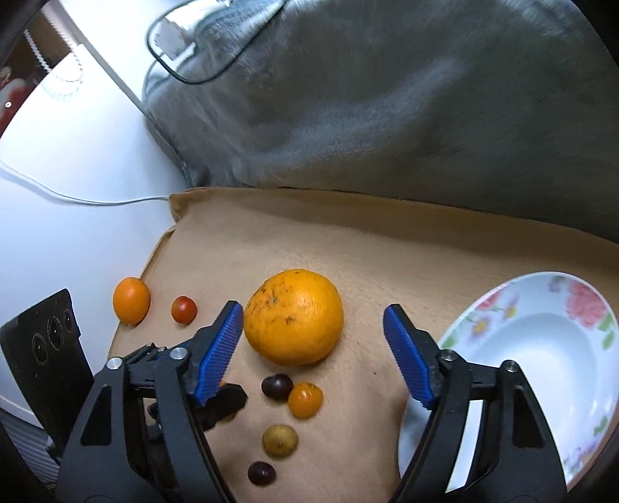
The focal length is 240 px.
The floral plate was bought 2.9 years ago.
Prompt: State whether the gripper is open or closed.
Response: Open

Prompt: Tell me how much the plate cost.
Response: I can't tell the plate's price from a photo.

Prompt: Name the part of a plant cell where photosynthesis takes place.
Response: The chloroplast

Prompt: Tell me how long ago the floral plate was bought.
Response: 2.9 years ago

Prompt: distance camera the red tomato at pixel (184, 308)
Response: 24 cm.

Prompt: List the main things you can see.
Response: Large orange fruit, small round fruits, floral plate, brown surface, gripper

